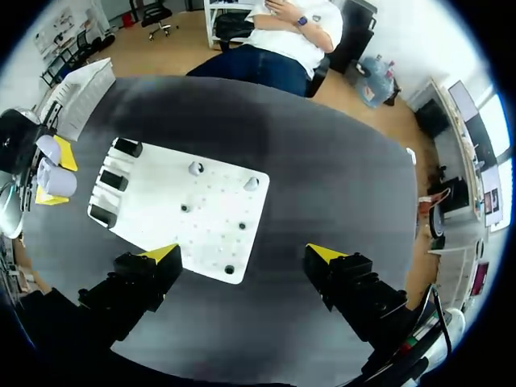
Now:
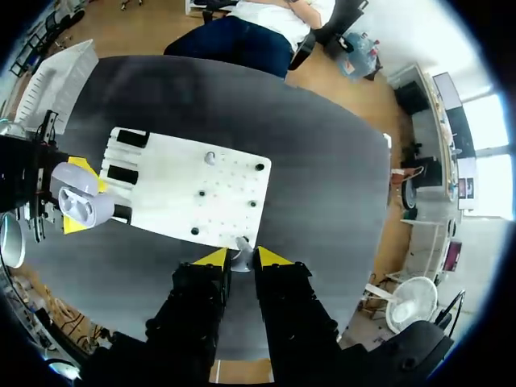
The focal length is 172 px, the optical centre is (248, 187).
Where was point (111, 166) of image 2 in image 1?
[105, 171]
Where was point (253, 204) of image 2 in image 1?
[243, 226]
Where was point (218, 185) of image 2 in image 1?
[204, 201]
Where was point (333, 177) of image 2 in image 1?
[350, 198]
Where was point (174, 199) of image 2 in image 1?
[157, 212]
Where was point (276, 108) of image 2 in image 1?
[279, 120]
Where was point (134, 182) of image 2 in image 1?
[123, 190]
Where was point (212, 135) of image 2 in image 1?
[205, 148]
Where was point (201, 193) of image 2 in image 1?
[184, 208]
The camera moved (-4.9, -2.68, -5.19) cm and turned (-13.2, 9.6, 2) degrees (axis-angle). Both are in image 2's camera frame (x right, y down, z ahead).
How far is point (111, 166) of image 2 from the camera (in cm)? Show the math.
In image 1: (105, 171)
Lens distortion: too large to triangulate
Depth ≈ 20.5 cm
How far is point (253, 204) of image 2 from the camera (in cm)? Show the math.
In image 1: (243, 226)
Lens distortion: small
Without the rotation = (243, 226) rotated by (13.2, -9.6, -2) degrees = (215, 187)
Parallax in x = 215 - 253 = -38 px
Pixels from centre = 215 - 248 = -33 px
Depth = (focal length * move right - pixels from centre * move ahead) / parallax = (172 * (-4.9) - (-33) * (-5.19)) / (-38) = (-842.8 - 171.27) / (-38) = -1014.07 / (-38) = 26.7 cm
